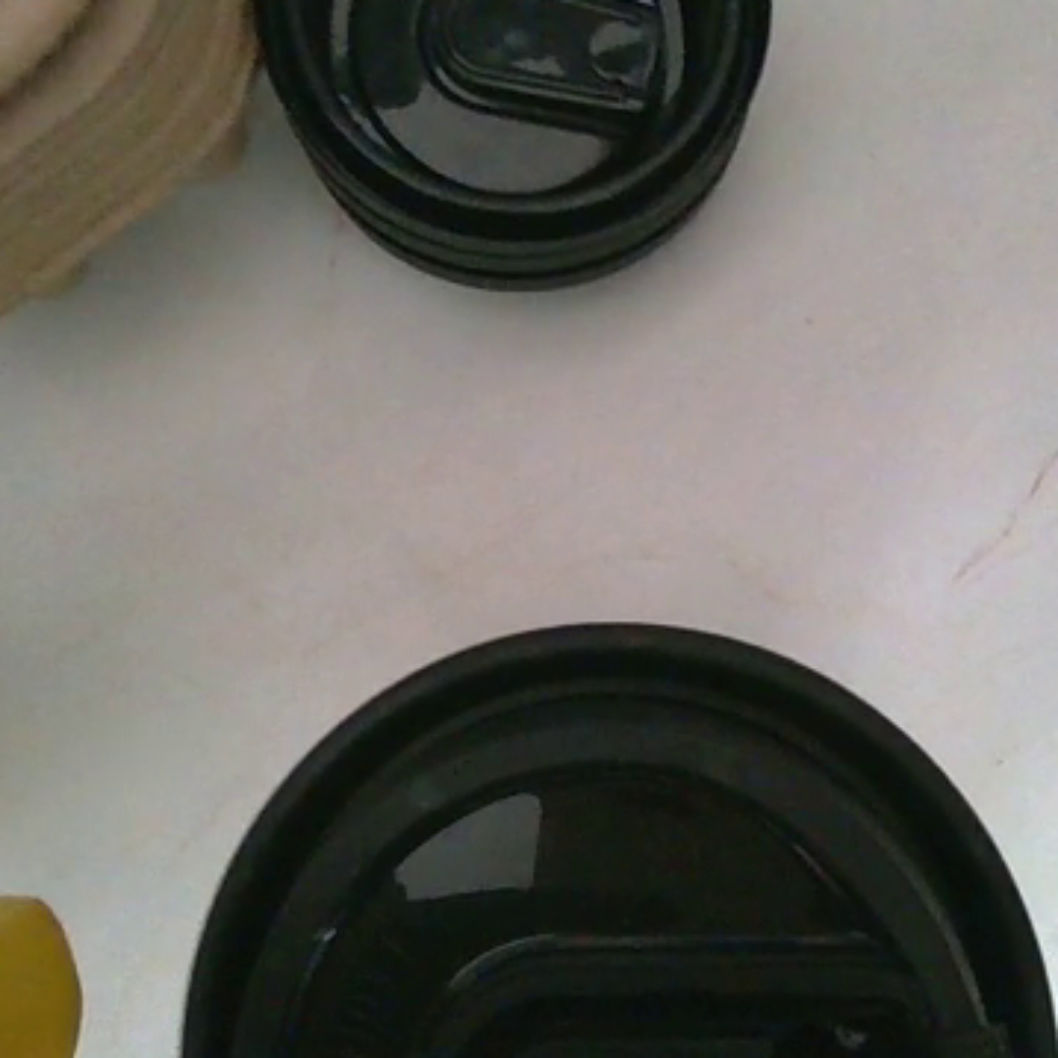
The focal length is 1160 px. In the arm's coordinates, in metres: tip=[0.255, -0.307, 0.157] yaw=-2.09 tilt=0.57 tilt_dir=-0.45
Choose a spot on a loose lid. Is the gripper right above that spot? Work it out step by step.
Loose lid: pixel (508, 42)
Going straight down, the gripper lands at: (649, 909)
Offset right in the image ≈ -0.027 m
Offset up in the image ≈ 0.140 m
Image right, in the arm's axes = (cos(yaw), sin(yaw)) = (cos(-2.09), sin(-2.09)) = (-0.496, -0.868)
Image up, in the arm's axes = (-sin(yaw), cos(yaw)) = (0.868, -0.496)
Move = offset right * image right + offset up * image up = -0.027 * (-0.496, -0.868) + 0.140 * (0.868, -0.496) = (0.135, -0.046) m
New position = tip + move = (0.255, -0.307) + (0.135, -0.046) = (0.390, -0.353) m
Length of the move = sqrt(0.135^2 + (-0.046)^2) = 0.143 m
Lined up (within 0.02 m)? 0.143 >= 0.02, so no
